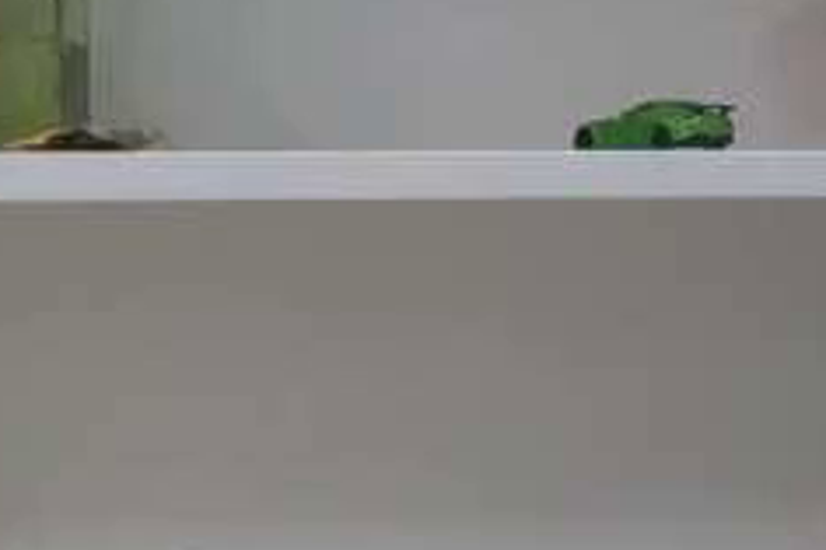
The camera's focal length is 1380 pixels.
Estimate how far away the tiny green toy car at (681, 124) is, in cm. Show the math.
Real size ≈ 7.2 cm
Opposite edges: (586, 124), (733, 124)
Size in the image = 733 - 586 = 147 px
Distance from the camera = focal length × real size / size in the image = 1380 × 7.2 / 147 = 67.6 cm
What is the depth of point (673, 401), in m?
0.79
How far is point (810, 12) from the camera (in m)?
0.78
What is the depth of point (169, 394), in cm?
76.6
